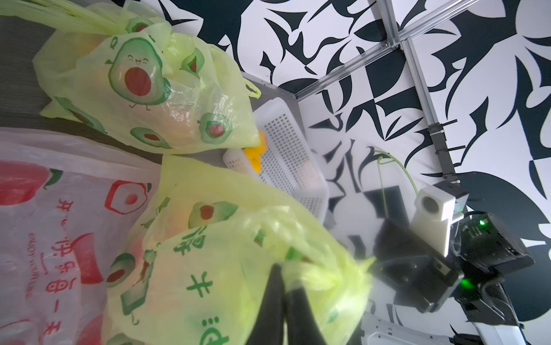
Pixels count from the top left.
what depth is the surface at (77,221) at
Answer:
0.232 metres.
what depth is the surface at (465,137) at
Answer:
0.599 metres.
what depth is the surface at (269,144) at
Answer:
0.621 metres.
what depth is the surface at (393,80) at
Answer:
0.703 metres.
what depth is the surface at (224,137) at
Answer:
0.273 metres.
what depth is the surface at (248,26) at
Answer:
0.503 metres.
